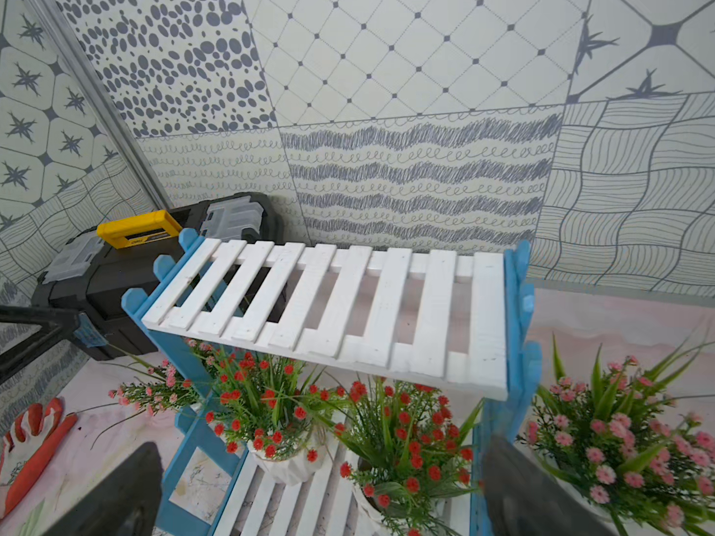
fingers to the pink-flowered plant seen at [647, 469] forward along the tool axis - 0.093 m
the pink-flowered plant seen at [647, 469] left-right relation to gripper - right
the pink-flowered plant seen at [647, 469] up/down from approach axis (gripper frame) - down 0.139 m
